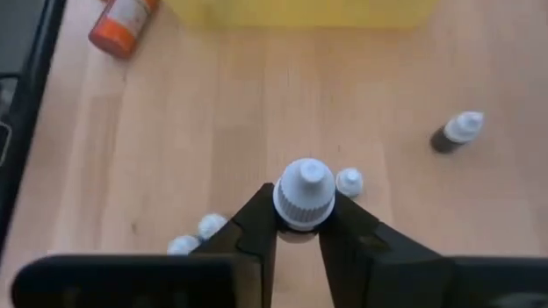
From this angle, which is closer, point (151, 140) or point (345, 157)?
point (345, 157)

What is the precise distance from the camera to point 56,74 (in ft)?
0.960

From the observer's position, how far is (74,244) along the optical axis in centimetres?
23.3

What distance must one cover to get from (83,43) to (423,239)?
1.209ft

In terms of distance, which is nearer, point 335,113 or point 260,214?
point 260,214

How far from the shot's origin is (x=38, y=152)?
0.266 metres

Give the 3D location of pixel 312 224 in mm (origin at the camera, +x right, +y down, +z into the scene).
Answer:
(11, 20, 81)

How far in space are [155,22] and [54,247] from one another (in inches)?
9.08

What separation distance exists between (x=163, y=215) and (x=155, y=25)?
19.6cm

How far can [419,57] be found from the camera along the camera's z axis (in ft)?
0.779

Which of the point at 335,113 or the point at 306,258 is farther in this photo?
the point at 335,113

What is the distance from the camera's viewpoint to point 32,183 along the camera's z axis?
257 mm

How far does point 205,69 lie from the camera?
0.265m

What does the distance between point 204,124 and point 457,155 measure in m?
0.202

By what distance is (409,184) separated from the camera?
209mm

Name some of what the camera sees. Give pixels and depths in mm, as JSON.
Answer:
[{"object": "bottle", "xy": [304, 198], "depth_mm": 74}]

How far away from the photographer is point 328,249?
0.092 meters

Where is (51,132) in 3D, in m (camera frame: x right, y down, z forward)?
(-0.215, -0.020, 0.271)
